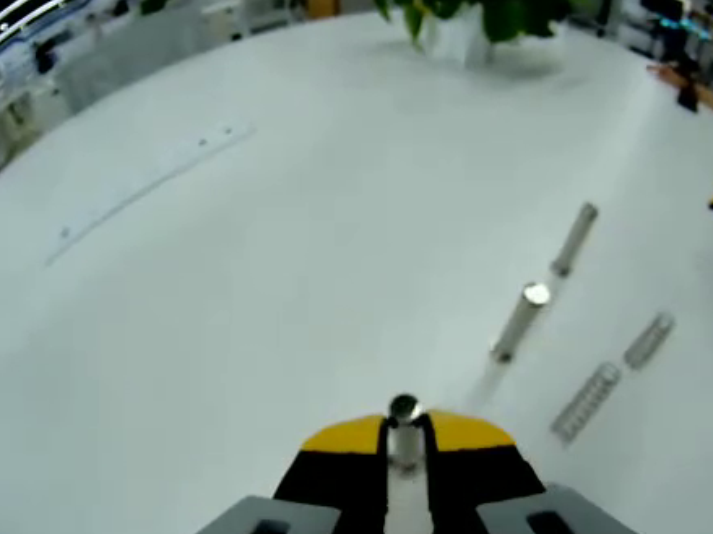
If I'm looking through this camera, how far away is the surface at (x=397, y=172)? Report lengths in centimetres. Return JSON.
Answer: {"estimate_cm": 29.8}
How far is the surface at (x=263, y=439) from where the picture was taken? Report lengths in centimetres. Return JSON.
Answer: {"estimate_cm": 15.9}
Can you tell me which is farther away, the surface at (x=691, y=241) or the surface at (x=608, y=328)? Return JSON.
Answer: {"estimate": "surface at (x=691, y=241)"}
